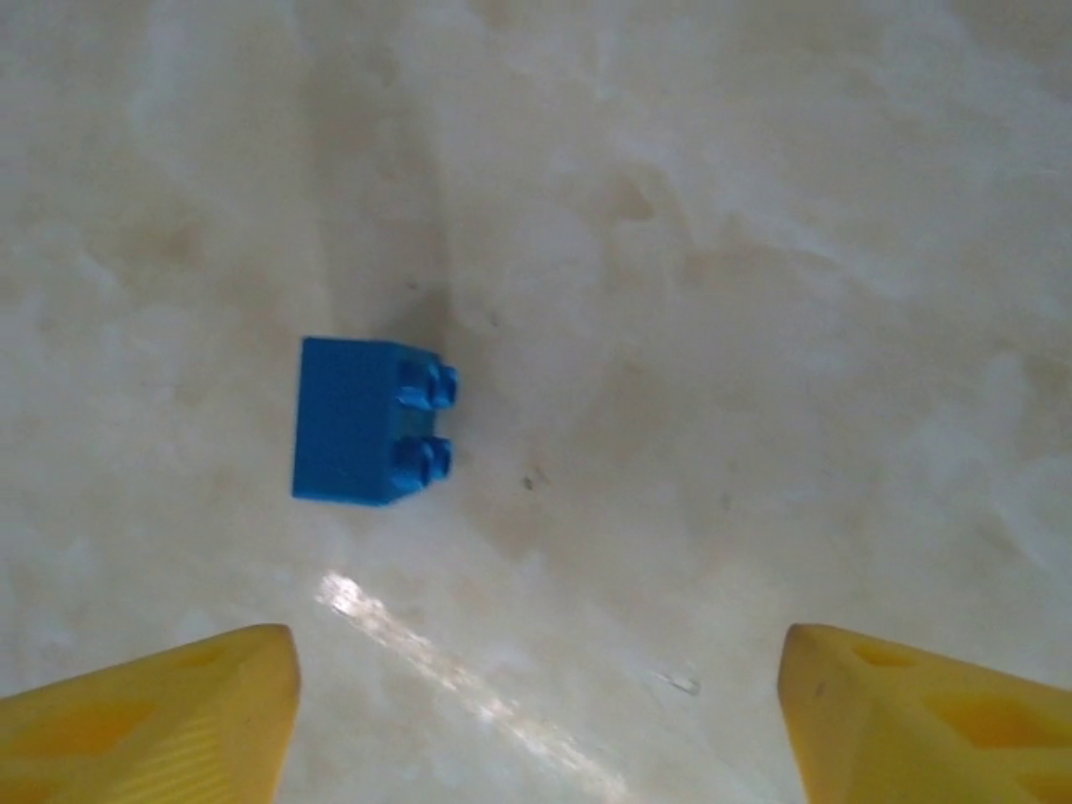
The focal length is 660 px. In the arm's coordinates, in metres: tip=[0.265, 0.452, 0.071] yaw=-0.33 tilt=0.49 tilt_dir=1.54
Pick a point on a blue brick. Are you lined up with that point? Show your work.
Blue brick: pixel (369, 422)
Spot straight below the gripper: (577, 567)
Gap right in the picture ~ -0.037 m
Gap up in the picture ~ 0.033 m
Picture right, in the arm's axes = (cos(yaw), sin(yaw)) = (cos(-0.33), sin(-0.33)) = (0.946, -0.324)
Picture up, in the arm's axes = (-sin(yaw), cos(yaw)) = (0.324, 0.946)
Move = gap right * picture right + gap up * picture up = -0.037 * (0.946, -0.324) + 0.033 * (0.324, 0.946) = (-0.024, 0.043) m
Target = tip + move = (0.265, 0.452) + (-0.024, 0.043) = (0.241, 0.495) m
Distance to move = sqrt((-0.024)**2 + 0.043**2) = 0.049 m
Lined up (within 0.02 m)? 0.049 >= 0.02, so no
